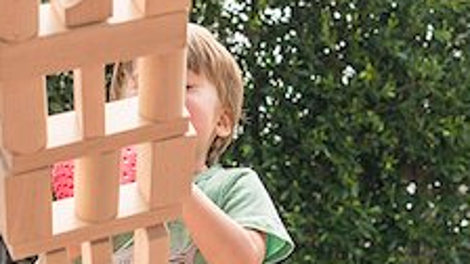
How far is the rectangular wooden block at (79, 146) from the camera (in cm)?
117.5
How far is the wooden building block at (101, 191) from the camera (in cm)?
121.3
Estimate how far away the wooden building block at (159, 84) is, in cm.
118.8
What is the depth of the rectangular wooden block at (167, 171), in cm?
123.8
